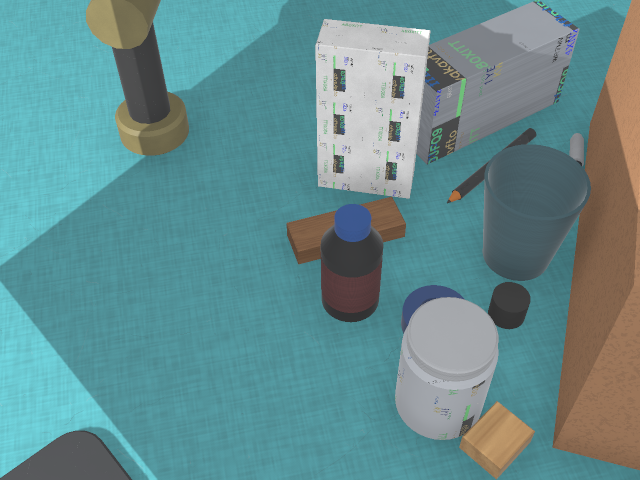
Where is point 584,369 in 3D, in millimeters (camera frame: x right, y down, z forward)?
(190, 93, 565)

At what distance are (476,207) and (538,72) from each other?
0.17 metres

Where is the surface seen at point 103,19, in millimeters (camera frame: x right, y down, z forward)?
(-198, -202, 722)

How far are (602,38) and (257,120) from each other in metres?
0.44

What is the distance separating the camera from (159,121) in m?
0.83

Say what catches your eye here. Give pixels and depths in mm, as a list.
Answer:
- block [496, 439]: 613 mm
- box [369, 105]: 721 mm

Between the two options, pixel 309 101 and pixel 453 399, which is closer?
pixel 453 399

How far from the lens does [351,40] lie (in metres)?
0.68

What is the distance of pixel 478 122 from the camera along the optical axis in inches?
32.90

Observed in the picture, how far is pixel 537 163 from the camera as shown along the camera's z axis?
717mm

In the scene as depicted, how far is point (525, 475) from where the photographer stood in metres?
0.62

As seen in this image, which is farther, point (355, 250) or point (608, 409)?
point (355, 250)

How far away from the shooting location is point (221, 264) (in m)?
0.75

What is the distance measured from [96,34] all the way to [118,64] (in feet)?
0.16

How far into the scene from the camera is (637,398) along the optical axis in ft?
1.80

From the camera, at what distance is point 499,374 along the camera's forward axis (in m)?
0.68

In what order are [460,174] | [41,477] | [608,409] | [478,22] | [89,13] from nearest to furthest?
1. [608,409]
2. [41,477]
3. [89,13]
4. [460,174]
5. [478,22]

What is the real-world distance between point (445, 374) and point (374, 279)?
138 mm
